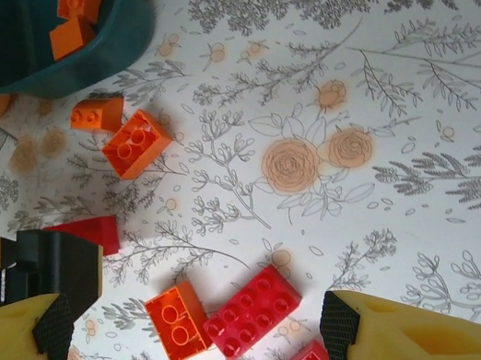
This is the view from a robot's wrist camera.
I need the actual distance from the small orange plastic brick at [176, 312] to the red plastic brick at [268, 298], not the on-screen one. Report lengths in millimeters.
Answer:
68 mm.
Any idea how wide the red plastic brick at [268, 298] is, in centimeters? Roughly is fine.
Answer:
3 cm.
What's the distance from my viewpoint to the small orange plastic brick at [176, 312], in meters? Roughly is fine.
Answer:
0.26 m.
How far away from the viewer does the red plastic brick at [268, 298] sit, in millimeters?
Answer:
235 mm.
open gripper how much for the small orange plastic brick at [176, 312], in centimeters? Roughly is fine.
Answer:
4 cm.
